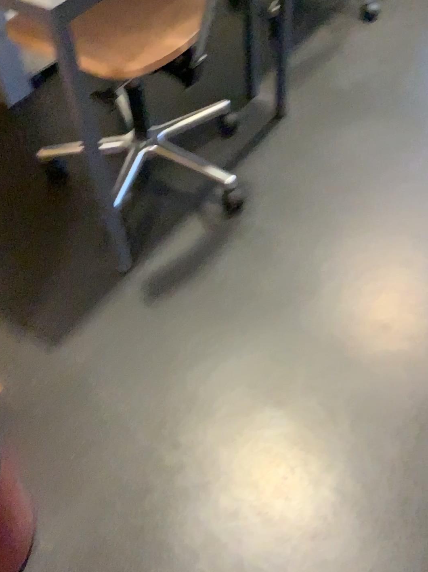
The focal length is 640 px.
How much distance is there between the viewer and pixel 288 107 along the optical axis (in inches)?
81.4

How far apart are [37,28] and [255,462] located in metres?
1.44

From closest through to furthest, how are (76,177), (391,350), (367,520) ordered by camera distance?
1. (367,520)
2. (391,350)
3. (76,177)

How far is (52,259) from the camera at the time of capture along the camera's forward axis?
171 cm

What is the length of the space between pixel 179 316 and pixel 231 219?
13.7 inches

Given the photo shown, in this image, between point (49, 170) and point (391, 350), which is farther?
point (49, 170)

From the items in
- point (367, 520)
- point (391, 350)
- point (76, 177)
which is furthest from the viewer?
point (76, 177)

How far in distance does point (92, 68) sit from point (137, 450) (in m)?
0.83

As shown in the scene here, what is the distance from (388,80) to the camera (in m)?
2.12

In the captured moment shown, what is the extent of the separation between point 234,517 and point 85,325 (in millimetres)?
586

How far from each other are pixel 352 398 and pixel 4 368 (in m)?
0.79

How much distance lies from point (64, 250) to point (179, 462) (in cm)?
69

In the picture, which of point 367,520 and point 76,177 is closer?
point 367,520

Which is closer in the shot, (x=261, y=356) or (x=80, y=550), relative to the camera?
(x=80, y=550)

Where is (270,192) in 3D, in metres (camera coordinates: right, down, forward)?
(0.16, -0.27, 1.82)

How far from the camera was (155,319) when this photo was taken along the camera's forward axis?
1.56 m

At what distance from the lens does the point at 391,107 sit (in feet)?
6.65

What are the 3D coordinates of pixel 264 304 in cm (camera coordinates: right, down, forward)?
(12, 4, 156)

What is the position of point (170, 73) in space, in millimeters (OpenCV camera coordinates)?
(-141, -691, 2094)

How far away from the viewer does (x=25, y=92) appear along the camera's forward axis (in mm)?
2140

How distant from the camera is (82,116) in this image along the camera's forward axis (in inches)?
81.7

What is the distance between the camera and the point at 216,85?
2.16 m

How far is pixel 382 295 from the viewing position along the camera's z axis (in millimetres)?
1551
